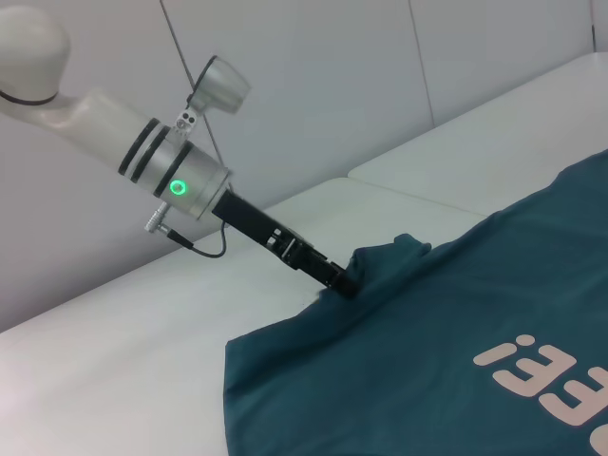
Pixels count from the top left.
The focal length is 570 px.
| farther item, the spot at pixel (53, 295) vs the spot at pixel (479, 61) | the spot at pixel (479, 61) |
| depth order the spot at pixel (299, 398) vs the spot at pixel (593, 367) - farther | the spot at pixel (299, 398) |
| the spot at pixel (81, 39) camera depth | 73.4 cm |
